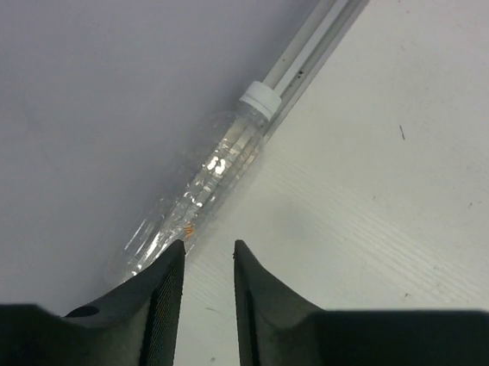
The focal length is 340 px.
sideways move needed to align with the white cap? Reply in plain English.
About 4.2 cm to the right.
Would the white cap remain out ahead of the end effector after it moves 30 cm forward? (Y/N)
N
